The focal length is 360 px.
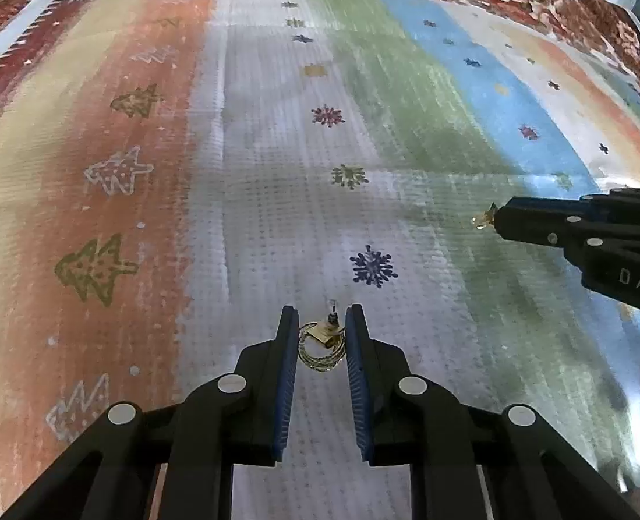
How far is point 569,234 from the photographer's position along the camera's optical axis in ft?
0.42

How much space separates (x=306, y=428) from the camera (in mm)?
129

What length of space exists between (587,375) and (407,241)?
0.456ft

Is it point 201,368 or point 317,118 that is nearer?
point 201,368

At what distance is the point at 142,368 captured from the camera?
12.8 centimetres

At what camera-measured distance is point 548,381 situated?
15.5 centimetres

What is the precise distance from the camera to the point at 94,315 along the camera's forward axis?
0.439 feet

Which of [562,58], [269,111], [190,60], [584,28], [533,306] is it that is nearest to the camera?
[533,306]

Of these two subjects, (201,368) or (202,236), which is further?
(202,236)

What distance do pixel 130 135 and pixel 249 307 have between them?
138 mm

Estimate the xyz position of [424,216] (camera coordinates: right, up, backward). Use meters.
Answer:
(0.060, 0.024, -0.197)

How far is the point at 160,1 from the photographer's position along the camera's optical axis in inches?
12.32

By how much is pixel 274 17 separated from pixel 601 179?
376 mm

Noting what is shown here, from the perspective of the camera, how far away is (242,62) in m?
0.25

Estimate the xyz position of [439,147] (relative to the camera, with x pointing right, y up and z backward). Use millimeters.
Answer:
(85, 78, -234)

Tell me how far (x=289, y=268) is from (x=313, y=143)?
0.09 meters

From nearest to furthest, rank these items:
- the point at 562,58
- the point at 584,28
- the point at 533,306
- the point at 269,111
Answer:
1. the point at 533,306
2. the point at 269,111
3. the point at 562,58
4. the point at 584,28

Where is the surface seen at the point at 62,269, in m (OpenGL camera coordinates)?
(-0.125, -0.007, -0.141)

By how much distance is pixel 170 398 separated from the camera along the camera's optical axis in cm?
12.4

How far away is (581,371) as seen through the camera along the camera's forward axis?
0.525ft

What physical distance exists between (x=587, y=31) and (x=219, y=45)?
42.20 inches

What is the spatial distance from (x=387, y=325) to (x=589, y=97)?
0.52 meters

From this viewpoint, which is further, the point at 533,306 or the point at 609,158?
the point at 609,158
